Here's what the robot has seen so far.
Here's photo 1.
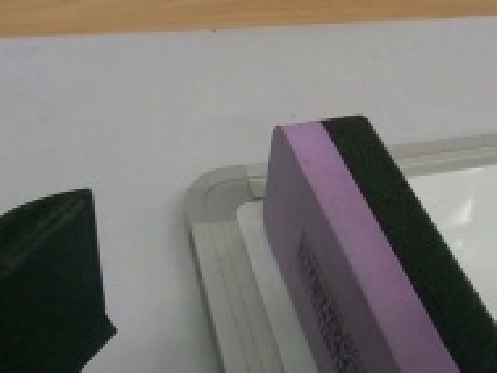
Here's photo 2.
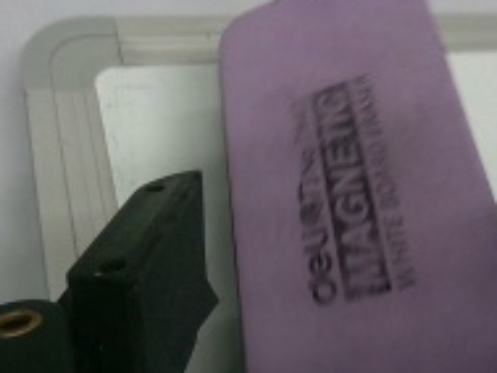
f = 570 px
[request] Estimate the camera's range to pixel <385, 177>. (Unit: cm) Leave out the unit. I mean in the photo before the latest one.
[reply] 15.5
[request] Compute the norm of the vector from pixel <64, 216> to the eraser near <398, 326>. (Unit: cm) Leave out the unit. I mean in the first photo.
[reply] 7.6
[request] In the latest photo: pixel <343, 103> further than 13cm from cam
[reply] no
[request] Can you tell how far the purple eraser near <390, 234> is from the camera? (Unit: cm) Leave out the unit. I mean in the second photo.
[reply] 9.1
